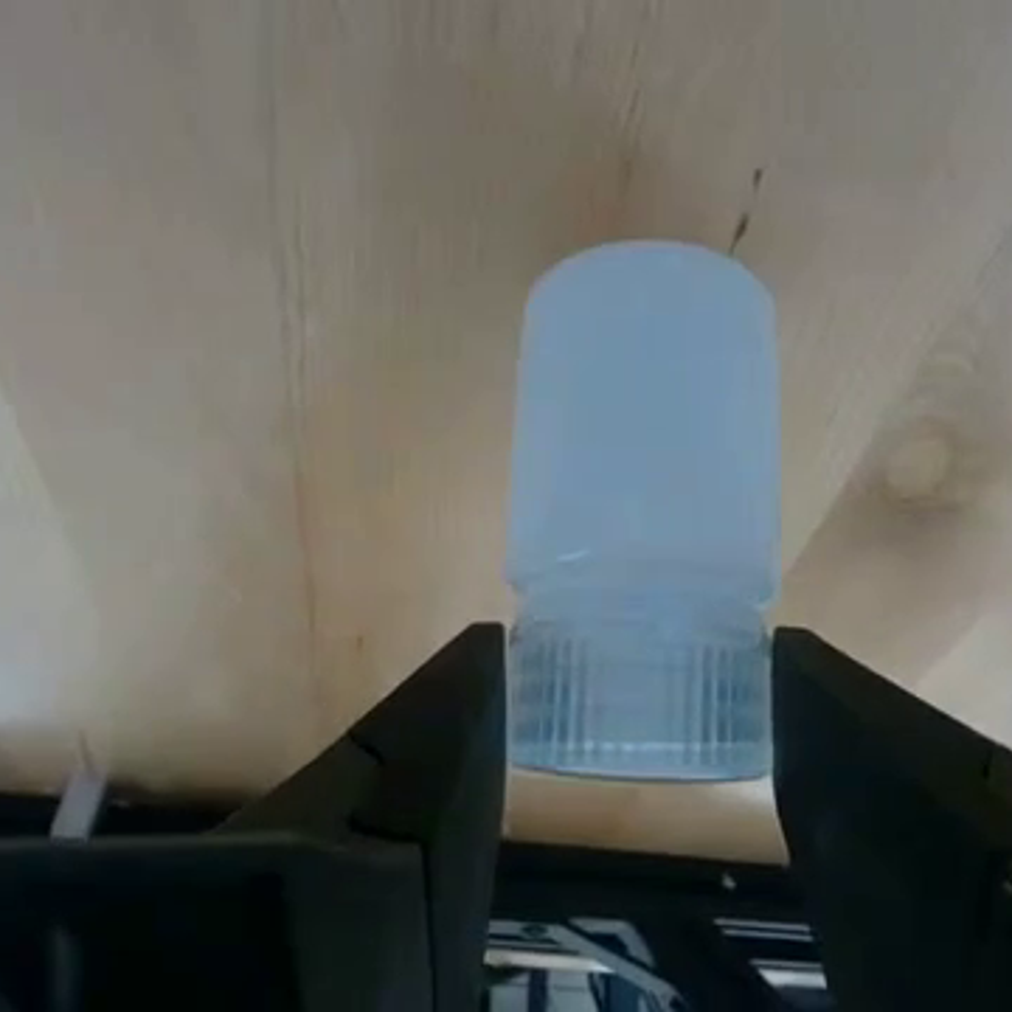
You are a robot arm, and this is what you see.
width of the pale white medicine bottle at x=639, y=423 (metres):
0.032
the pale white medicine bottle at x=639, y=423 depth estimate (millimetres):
104
